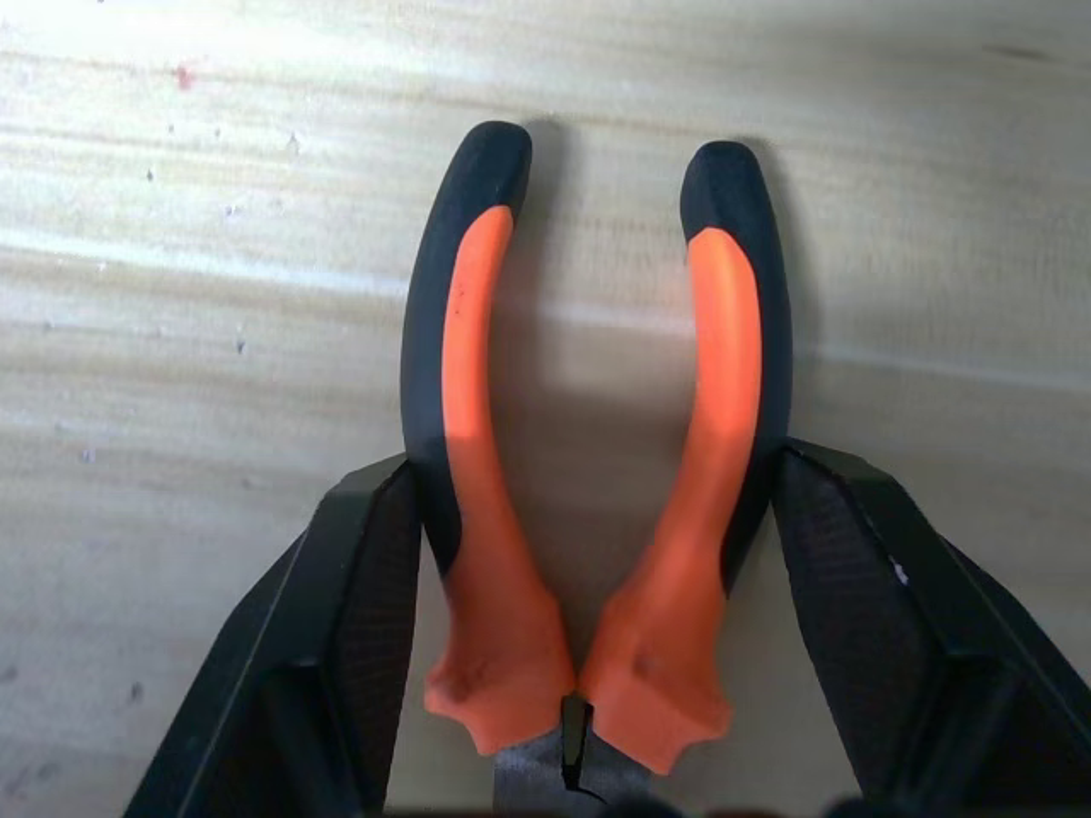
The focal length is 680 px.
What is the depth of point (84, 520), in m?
0.106
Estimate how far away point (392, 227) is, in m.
0.113
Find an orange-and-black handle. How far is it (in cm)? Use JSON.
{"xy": [502, 680], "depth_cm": 8.9}
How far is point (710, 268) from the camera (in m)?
0.101
